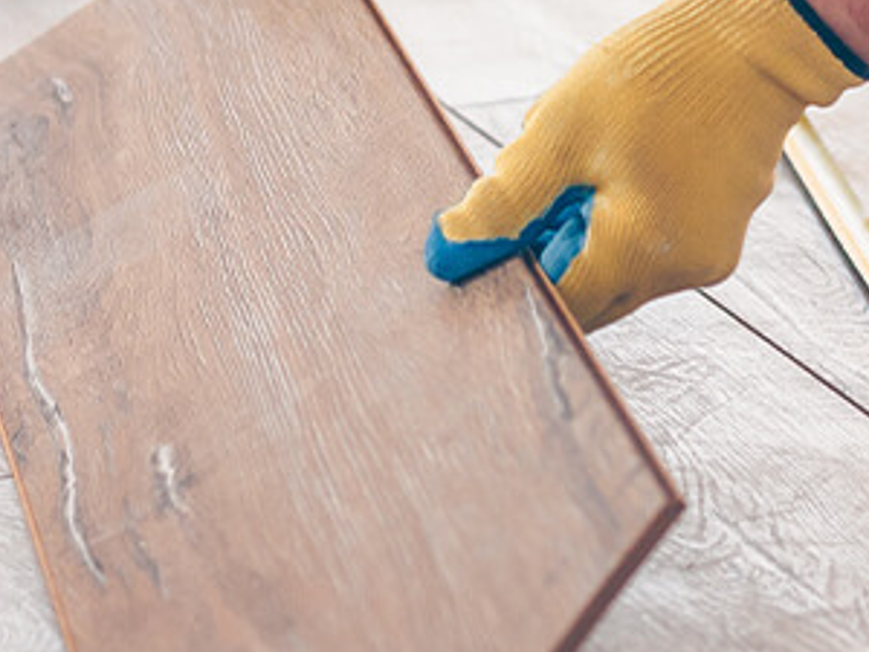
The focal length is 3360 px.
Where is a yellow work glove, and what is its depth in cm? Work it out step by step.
Pixel: (653, 146)
Edge pixels: (444, 279), (815, 13)
Size in pixels = sqrt((815 - 444)**2 + (279 - 13)**2) = 457 px
True size ~ 17.7 cm
Distance from the camera = focal length * true size / size in pixels = 3360 * 17.7 / 457 = 130.1 cm
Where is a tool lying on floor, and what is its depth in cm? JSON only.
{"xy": [858, 227], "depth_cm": 158.3}
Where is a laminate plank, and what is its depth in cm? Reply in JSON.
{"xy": [270, 447], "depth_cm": 126.6}
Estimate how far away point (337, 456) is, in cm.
124.2
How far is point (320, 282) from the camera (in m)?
1.325
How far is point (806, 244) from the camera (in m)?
1.597
